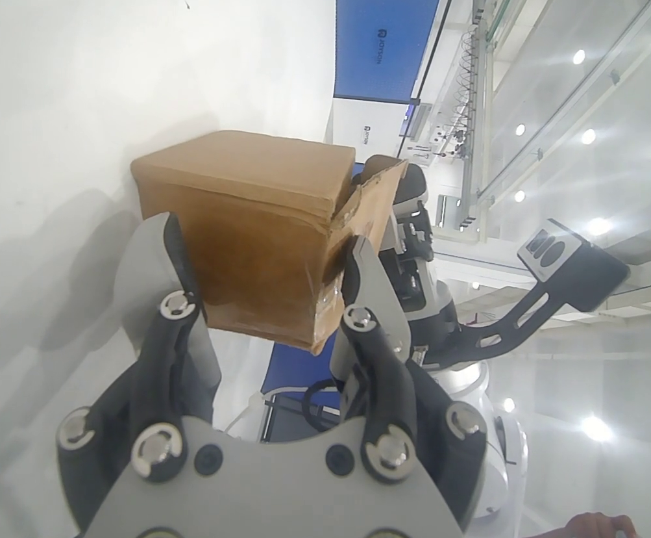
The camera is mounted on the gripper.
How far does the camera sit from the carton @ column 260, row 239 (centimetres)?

11.2

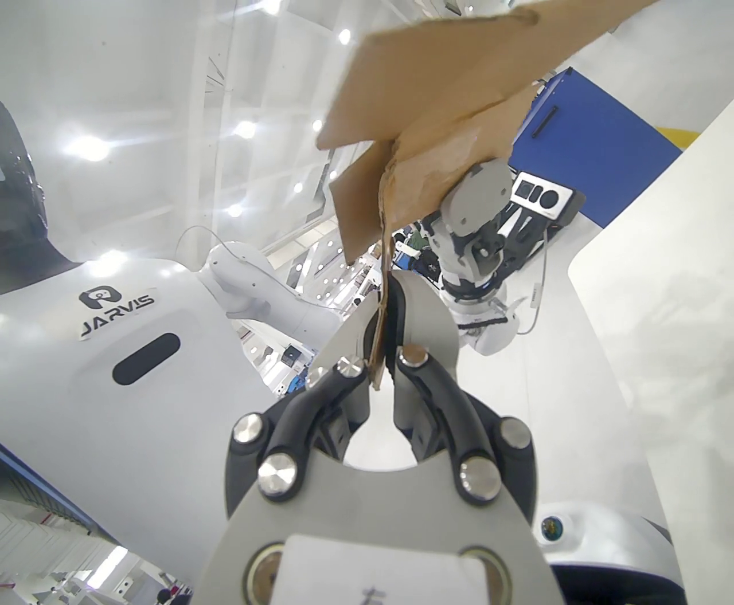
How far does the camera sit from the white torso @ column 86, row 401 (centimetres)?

21.7

